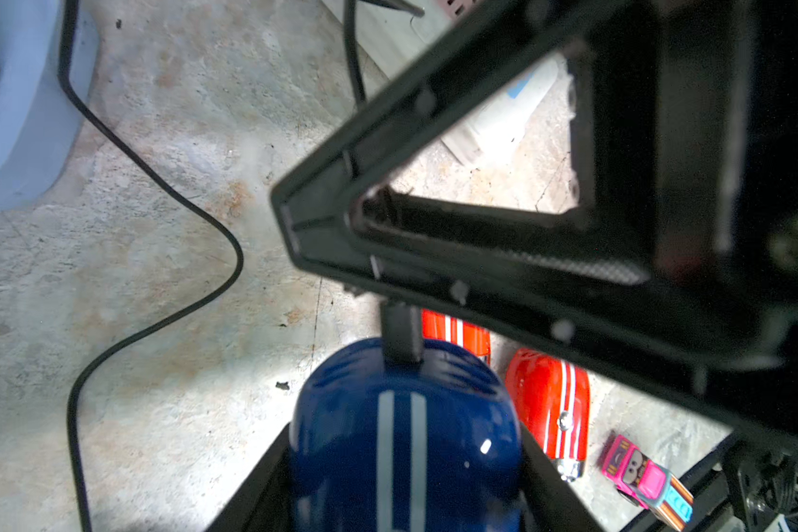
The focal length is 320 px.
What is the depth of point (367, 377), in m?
0.071
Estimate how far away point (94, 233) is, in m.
0.139
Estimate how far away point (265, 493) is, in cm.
6.6
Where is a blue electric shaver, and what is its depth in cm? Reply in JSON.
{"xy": [404, 444], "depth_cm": 6.5}
